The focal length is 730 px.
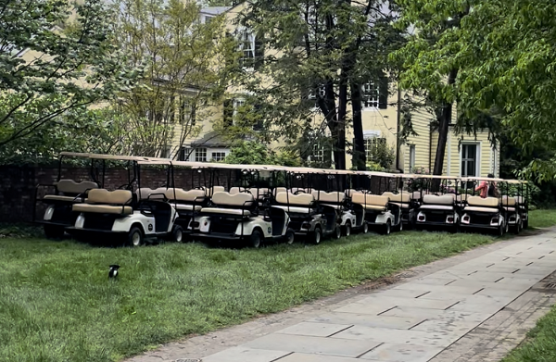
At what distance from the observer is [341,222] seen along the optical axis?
64.1 ft

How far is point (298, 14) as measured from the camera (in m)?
24.1

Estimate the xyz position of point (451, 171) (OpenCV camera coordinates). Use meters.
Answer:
(9.38, -0.50, 39.34)

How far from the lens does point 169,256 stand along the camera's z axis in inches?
527

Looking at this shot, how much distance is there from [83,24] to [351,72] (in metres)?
10.8

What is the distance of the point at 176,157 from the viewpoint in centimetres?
2719

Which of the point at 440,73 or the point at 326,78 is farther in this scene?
the point at 326,78

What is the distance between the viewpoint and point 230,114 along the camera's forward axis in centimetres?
2784

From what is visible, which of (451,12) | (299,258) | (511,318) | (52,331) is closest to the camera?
(52,331)

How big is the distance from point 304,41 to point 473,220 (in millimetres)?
8496

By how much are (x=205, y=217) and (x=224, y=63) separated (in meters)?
11.2

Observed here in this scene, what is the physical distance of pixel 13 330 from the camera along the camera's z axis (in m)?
7.64

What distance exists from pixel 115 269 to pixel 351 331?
4.02 m

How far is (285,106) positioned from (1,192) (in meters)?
10.9

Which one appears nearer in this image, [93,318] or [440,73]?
[93,318]

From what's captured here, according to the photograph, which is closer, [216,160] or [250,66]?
[250,66]

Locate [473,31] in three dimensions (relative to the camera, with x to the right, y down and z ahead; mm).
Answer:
(3274, -2492, 12172)

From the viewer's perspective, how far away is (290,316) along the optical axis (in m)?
9.52

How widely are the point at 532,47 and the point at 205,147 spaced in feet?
84.5

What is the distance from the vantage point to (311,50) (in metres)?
25.2

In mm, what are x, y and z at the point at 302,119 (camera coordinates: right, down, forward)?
(897, -2235, 26625)

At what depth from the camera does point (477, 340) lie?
331 inches

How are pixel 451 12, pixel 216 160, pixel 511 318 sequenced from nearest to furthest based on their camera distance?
pixel 511 318 < pixel 451 12 < pixel 216 160
